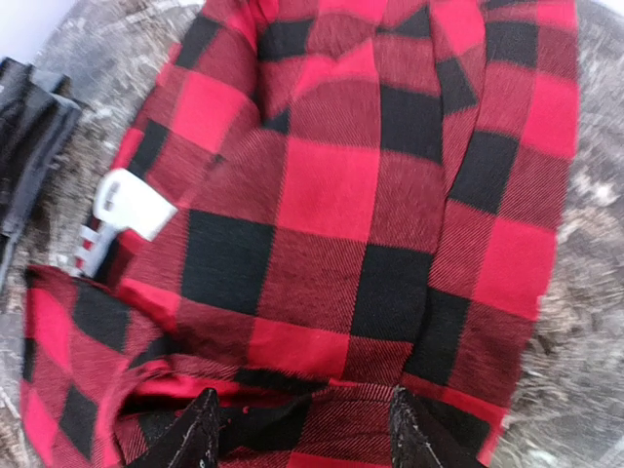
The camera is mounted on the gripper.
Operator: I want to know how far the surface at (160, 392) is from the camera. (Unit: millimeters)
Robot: 113
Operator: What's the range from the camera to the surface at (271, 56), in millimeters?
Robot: 182
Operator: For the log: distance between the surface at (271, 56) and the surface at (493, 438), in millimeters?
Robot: 229
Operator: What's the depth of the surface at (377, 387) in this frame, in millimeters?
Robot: 118
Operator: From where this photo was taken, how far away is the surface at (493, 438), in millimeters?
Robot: 105
